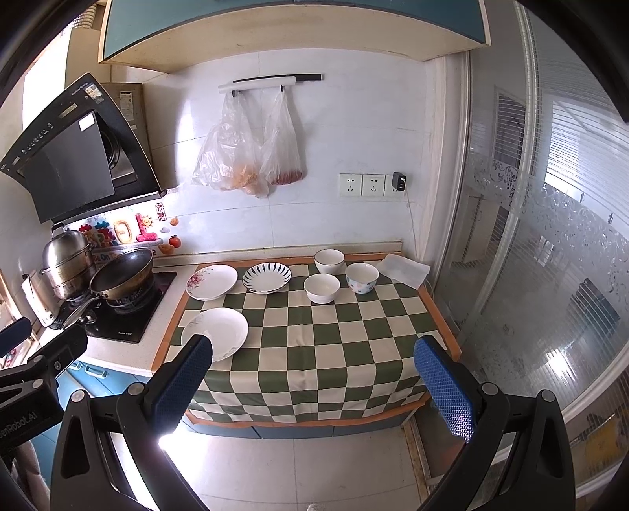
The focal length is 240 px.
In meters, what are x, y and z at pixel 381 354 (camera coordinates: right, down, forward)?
(0.180, 0.236, 0.600)

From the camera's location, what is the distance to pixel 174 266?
974 mm

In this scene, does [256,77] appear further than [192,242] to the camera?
No

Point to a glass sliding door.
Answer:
(550,235)

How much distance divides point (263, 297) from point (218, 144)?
20.65 inches

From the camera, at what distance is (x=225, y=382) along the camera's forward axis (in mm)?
546

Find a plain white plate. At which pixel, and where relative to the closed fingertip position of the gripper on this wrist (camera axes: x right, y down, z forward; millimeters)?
(220,329), offset (-286, 157, 554)

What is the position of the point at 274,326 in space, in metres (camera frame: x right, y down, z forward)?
(-0.117, 0.179, 0.697)

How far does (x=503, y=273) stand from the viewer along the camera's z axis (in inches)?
21.17

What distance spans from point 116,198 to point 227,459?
131.4cm

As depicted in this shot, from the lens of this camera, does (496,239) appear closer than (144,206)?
Yes

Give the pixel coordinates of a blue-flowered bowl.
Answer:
(361, 277)

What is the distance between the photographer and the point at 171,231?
0.91 metres

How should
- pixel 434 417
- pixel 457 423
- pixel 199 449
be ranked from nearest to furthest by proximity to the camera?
pixel 457 423
pixel 434 417
pixel 199 449

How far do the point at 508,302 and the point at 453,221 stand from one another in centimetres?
36.2

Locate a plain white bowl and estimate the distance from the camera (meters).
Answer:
[321,287], 0.828 meters

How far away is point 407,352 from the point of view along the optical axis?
0.60 meters

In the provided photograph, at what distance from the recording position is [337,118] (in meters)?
0.72

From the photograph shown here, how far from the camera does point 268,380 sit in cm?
55.1

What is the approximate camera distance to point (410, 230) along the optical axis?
0.99m

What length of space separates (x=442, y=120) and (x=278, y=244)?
2.592ft

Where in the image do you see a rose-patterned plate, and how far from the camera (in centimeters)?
(211, 281), 88.7 centimeters

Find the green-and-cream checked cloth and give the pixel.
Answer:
[334, 334]
